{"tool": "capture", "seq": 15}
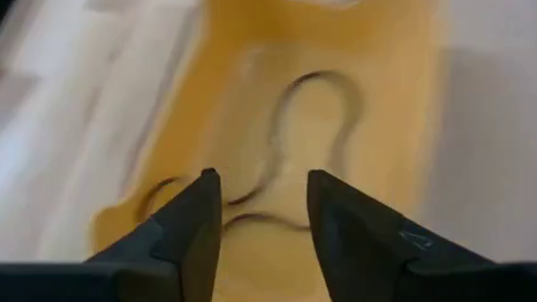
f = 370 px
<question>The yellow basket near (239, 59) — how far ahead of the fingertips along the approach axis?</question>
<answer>11.0 cm in the pointing direction.</answer>
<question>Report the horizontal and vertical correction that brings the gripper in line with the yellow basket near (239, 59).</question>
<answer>About 0.6 cm to the left and 1.6 cm up.</answer>
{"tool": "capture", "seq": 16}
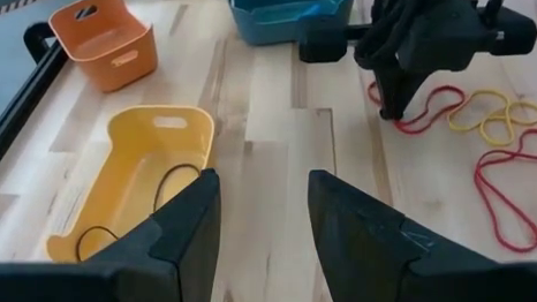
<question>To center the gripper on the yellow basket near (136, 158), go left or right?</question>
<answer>Left, that's it.</answer>
